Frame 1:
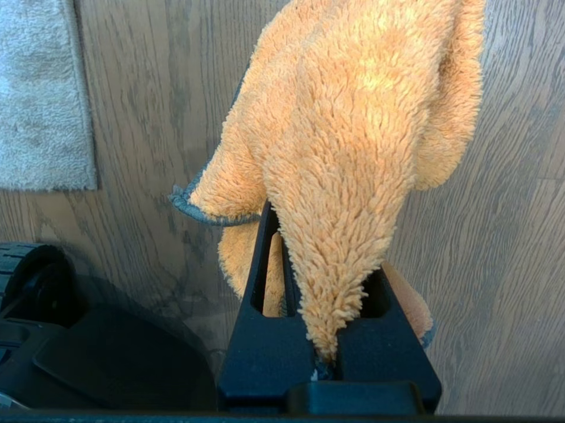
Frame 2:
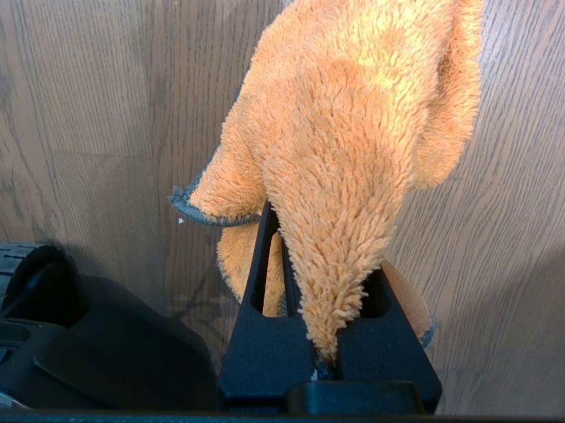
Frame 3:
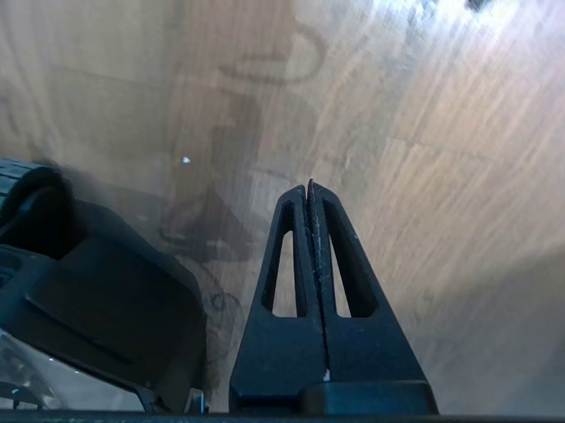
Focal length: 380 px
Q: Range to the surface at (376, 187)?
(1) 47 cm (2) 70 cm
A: 1
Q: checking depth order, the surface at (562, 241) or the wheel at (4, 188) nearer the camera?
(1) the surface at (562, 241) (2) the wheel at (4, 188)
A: 2
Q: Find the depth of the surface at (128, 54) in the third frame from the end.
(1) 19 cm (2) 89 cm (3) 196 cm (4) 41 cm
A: 4
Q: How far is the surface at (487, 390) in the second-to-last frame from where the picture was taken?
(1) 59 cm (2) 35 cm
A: 1
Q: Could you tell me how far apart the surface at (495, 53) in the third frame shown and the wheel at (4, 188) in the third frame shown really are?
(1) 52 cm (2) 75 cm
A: 1
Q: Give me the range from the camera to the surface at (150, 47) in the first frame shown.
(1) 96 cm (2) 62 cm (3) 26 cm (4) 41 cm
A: 4
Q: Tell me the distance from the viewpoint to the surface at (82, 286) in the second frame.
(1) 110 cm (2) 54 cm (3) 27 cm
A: 2
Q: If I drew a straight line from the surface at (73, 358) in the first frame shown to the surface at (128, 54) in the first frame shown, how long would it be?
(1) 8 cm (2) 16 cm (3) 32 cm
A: 3
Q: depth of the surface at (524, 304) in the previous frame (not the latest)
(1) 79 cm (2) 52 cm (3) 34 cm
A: 2
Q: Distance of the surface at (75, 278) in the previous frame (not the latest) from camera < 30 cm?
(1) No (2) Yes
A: 1
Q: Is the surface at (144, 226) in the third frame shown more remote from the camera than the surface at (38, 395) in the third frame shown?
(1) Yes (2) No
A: 1
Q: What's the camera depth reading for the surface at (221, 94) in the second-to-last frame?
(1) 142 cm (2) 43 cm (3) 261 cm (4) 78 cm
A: 2
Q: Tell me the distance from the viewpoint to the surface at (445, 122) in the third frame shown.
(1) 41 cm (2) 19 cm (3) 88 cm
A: 1
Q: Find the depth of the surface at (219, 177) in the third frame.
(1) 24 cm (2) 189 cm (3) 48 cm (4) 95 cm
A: 3
